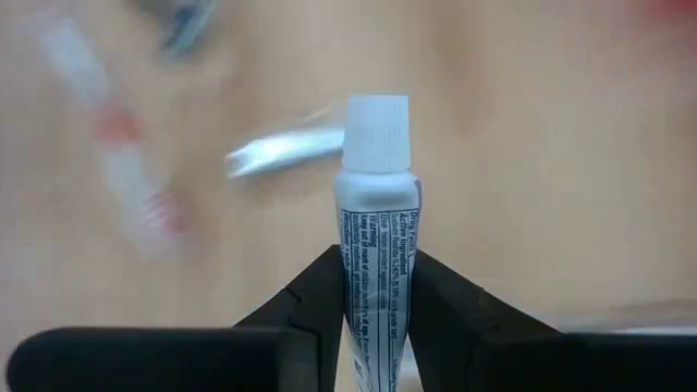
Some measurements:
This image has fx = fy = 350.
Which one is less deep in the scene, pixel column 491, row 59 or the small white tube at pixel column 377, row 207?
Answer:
small white tube at pixel column 377, row 207
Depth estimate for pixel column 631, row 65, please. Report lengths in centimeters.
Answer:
18.9
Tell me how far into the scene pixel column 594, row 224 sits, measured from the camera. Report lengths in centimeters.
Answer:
18.5
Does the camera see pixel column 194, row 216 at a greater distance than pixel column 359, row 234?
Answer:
yes
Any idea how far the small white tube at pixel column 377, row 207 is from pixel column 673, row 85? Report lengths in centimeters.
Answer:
20.5
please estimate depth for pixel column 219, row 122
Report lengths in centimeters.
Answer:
21.1
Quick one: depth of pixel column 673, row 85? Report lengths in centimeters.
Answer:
18.6
